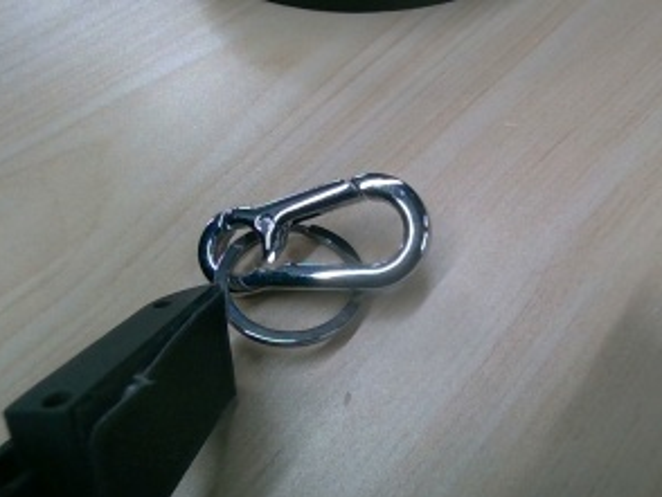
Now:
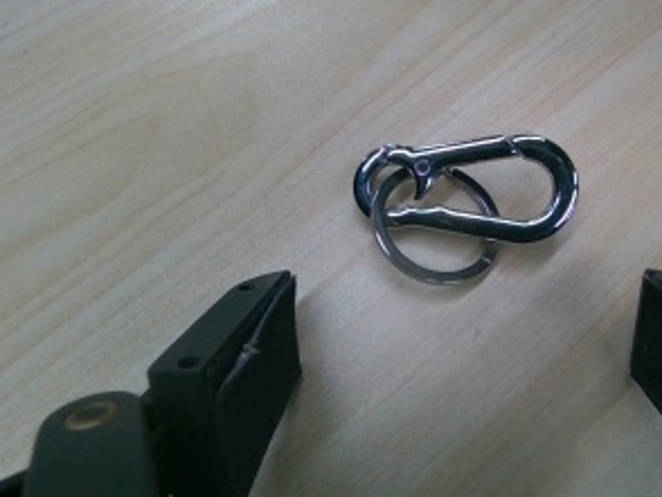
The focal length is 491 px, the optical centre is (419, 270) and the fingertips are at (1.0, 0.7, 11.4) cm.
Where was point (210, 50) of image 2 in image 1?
[59, 145]
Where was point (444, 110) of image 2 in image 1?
[304, 169]
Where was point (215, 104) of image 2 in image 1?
[60, 196]
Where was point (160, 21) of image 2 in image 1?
[9, 123]
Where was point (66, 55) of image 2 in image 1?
out of view
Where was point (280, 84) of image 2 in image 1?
[131, 167]
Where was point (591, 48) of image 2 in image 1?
[450, 91]
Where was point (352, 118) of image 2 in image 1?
[207, 190]
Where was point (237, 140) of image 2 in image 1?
[83, 229]
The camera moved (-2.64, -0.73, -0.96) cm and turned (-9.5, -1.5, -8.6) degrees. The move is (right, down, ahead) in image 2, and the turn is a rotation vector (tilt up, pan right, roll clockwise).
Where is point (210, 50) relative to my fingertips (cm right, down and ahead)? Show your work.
Same point in image 1: (59, 145)
Lens distortion: small
Without the rotation = (59, 145) rotated by (9.5, 1.5, 8.6) degrees = (85, 2)
Disparity in x = 85 - 210 = -125 px
Pixels from centre = 85 - 419 = -334 px
Depth = (focal length * move right - pixels from centre * move ahead) / disparity = (491 * (-2.64) - (-334) * (-0.96)) / (-125) = (-1296.24 - 320.64) / (-125) = -1616.88 / (-125) = 12.9 cm
Right of the camera = (x - centre x) * depth / focal length = (210 - 419) * 12.9 / 491 = -5.5 cm
Down from the camera = (y - centre y) * depth / focal length = (50 - 270) * 12.9 / 491 = -5.8 cm
From the fingertips = (right, down, depth) - fingertips = (-5.5, -5.8, 12.9) - (1.0, 0.7, 11.4) = (-6.5, -6.5, 1.5) cm
Between the fingers? no
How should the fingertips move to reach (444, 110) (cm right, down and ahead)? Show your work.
Same point in image 1: (304, 169)
Lens distortion: small
Without the rotation = (304, 169) rotated by (9.5, 1.5, 8.6) degrees = (335, 65)
Disparity in x = 335 - 444 = -109 px
Pixels from centre = 335 - 419 = -84 px
Depth = (focal length * move right - pixels from centre * move ahead) / disparity = (491 * (-2.64) - (-84) * (-0.96)) / (-109) = (-1296.24 - 80.64) / (-109) = -1376.88 / (-109) = 12.6 cm
Right of the camera = (x - centre x) * depth / focal length = (444 - 419) * 12.6 / 491 = 0.6 cm
Down from the camera = (y - centre y) * depth / focal length = (110 - 270) * 12.6 / 491 = -4.1 cm
From the fingertips = (right, down, depth) - fingertips = (0.6, -4.1, 12.6) - (1.0, 0.7, 11.4) = (-0.4, -4.8, 1.2) cm
Between the fingers? no
